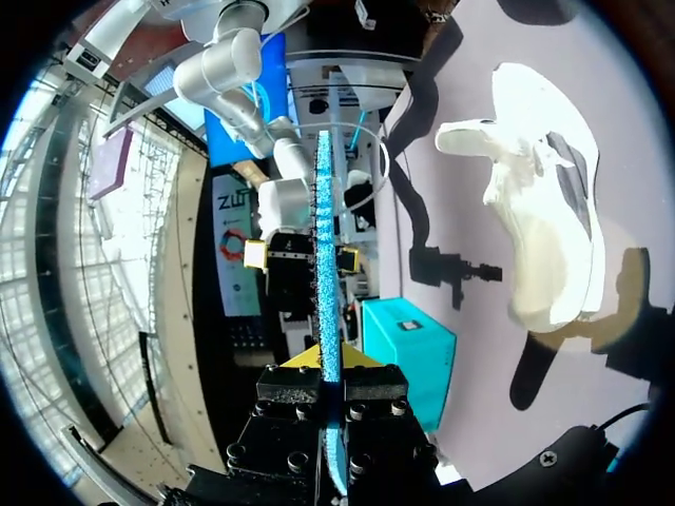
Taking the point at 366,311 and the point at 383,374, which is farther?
the point at 366,311

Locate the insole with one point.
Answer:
[325,233]

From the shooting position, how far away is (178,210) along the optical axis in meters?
4.709

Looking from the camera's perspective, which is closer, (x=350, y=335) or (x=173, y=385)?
(x=350, y=335)

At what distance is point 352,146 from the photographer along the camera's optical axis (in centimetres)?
454.1

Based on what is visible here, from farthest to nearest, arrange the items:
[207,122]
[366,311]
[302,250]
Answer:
[207,122] → [366,311] → [302,250]

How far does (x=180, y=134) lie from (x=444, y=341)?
20.067ft

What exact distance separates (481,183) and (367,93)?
1.934 m

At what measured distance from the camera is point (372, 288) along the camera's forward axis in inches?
101.34

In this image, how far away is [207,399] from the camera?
4649 mm

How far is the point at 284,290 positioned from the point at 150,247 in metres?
5.976

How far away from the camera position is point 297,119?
374.3cm

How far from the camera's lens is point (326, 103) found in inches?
122.51

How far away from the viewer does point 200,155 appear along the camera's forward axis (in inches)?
196.27

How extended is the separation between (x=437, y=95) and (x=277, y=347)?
6799 mm

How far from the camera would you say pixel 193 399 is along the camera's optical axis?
4.304m

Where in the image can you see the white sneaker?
[548, 211]

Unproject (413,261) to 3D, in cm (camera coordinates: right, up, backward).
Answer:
(22.9, -1.1, -62.5)

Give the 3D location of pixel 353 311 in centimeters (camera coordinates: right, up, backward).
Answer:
(18.7, -54.0, -221.6)
